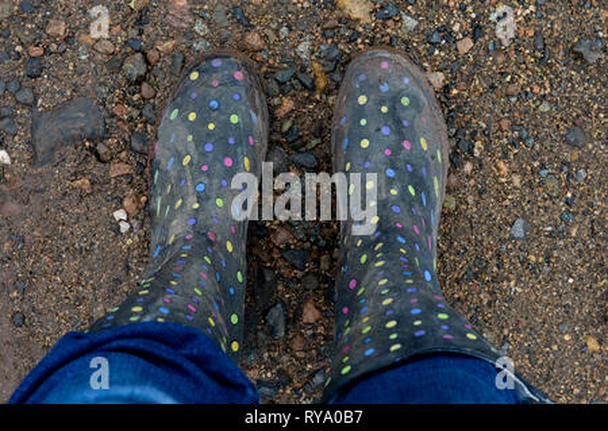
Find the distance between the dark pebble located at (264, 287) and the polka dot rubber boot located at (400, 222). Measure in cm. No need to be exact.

Roughly 15 cm in a straight line.

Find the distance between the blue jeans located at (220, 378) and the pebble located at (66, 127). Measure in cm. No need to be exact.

Roughly 33 cm in a straight line.

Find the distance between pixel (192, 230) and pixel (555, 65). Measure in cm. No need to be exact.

Roughly 39 cm in a straight line.

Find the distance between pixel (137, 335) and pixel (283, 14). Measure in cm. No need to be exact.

Roughly 37 cm in a straight line.

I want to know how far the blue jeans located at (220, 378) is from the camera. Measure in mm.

It's roughly 593 mm from the lens.

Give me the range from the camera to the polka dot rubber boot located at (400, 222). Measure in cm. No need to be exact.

Somewhere near 73 cm.

